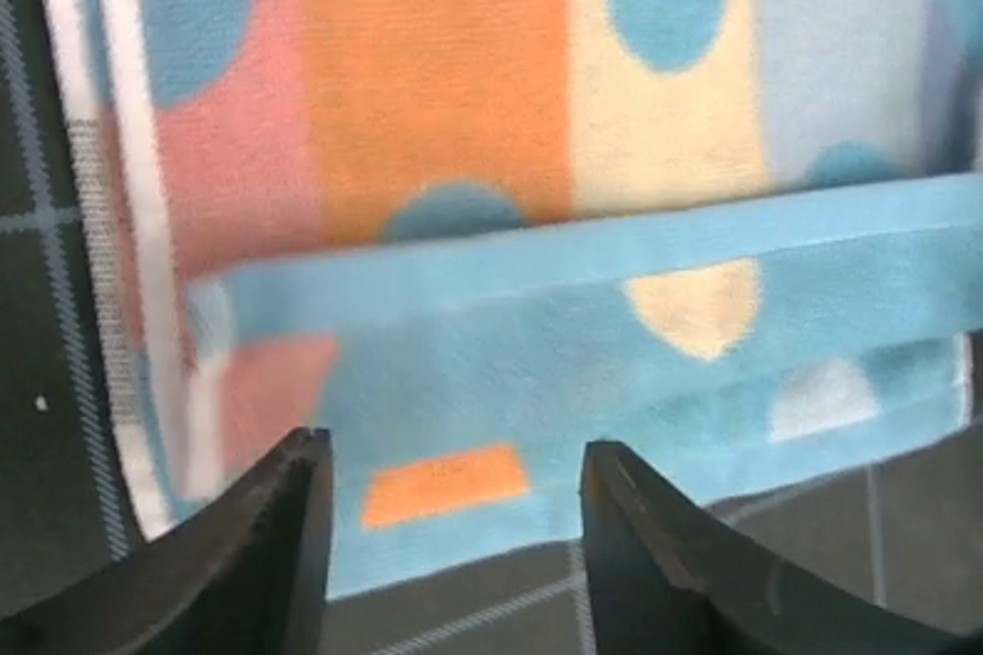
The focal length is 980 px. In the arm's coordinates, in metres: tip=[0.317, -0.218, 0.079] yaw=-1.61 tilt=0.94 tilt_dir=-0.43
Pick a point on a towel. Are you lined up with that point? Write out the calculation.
Towel: pixel (534, 95)
Going straight down, the gripper lands at: (324, 423)
Error right in the image ≈ 0.051 m
Error up in the image ≈ 0.073 m
Image right, in the arm's axes = (cos(yaw), sin(yaw)) = (cos(-1.61), sin(-1.61)) = (-0.039, -0.999)
Image up, in the arm's axes = (-sin(yaw), cos(yaw)) = (0.999, -0.039)
Move = error right × image right + error up × image up = 0.051 × (-0.039, -0.999) + 0.073 × (0.999, -0.039) = (0.071, -0.054) m
Target = tip + move = (0.317, -0.218) + (0.071, -0.054) = (0.388, -0.272) m
Distance to move = √(0.071² + (-0.054)²) = 0.089 m
Lined up (within 0.02 m)? 0.089 ≥ 0.02, so no
